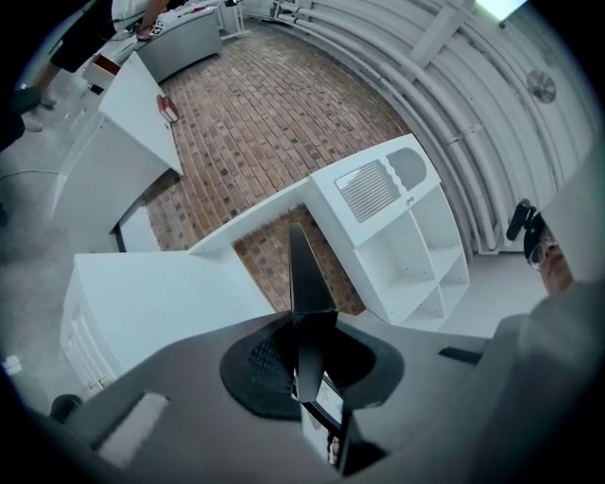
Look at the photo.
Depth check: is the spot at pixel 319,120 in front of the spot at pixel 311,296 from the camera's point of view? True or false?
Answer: false
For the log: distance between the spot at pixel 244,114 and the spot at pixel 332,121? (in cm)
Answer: 35.0 centimeters
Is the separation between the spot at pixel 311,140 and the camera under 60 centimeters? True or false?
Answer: true
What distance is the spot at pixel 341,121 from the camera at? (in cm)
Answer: 47.1 centimeters
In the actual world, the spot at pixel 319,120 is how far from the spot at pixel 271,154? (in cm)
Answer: 25.3 centimeters
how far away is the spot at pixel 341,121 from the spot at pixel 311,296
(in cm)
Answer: 66.9 centimeters
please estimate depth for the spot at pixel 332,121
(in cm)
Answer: 46.8 centimeters
